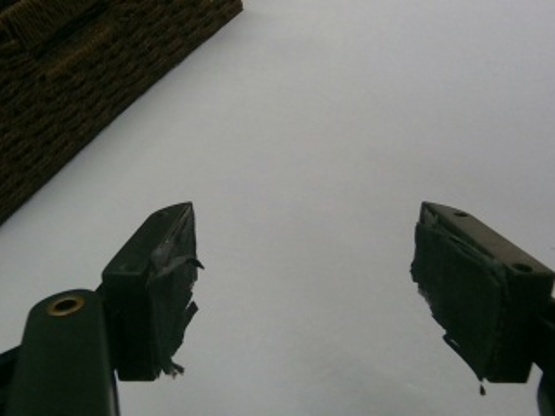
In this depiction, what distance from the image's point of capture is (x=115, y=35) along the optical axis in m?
0.343

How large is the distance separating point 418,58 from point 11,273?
359mm

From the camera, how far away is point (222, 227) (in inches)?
9.96

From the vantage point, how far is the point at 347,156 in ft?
0.845

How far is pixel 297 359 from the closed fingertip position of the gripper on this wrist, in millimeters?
104

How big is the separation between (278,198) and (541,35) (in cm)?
22.4

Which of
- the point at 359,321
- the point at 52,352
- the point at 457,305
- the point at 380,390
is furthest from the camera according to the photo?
the point at 359,321

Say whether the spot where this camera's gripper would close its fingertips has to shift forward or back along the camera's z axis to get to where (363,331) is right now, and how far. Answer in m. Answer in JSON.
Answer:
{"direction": "forward", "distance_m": 0.076}

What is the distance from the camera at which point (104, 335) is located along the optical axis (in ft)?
0.202

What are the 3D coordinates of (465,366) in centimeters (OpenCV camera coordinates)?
(8.4, 7.0, 16.7)

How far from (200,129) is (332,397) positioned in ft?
0.772

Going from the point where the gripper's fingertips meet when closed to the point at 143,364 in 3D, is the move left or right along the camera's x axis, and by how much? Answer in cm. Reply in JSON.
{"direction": "left", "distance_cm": 3.4}

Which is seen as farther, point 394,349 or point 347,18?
point 347,18

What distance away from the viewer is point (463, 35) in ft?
0.973

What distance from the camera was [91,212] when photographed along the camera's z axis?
30.3 centimetres

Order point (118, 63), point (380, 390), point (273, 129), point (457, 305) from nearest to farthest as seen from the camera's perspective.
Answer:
point (457, 305) < point (380, 390) < point (273, 129) < point (118, 63)

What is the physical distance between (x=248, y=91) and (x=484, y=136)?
7.68 inches

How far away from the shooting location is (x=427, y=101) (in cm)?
26.6

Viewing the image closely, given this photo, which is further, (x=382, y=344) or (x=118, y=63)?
(x=118, y=63)

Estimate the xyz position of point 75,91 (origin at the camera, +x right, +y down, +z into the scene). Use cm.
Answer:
(-18.2, -10.5, 33.5)

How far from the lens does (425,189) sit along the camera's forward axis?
225 millimetres

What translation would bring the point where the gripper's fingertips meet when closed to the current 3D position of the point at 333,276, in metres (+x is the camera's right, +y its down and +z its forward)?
(0.024, 0.032, 0.097)

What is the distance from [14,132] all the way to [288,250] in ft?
0.839

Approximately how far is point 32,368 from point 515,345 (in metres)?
0.083

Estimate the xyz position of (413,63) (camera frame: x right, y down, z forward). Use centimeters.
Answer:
(10.6, -11.3, 29.4)

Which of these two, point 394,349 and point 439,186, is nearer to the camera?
point 394,349

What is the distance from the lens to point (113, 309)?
71mm
